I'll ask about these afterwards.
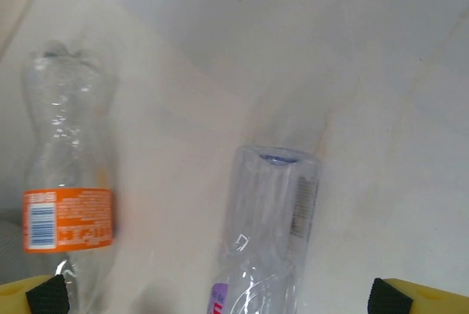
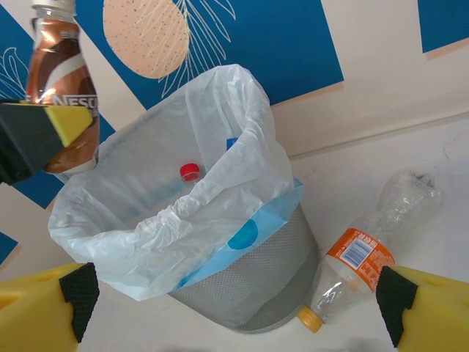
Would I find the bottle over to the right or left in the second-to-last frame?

left

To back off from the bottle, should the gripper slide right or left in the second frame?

right

